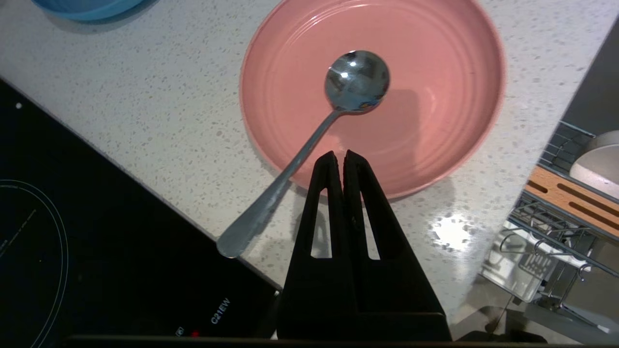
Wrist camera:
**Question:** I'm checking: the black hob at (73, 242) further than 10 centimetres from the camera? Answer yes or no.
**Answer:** yes

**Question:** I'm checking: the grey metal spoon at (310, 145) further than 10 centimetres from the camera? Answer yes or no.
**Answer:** yes

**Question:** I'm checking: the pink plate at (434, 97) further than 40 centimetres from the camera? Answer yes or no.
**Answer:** no

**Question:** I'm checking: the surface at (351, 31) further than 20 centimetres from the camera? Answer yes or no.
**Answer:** yes

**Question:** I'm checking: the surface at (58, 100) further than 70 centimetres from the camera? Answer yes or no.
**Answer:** no

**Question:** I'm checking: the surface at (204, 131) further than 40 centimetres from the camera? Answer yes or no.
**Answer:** no

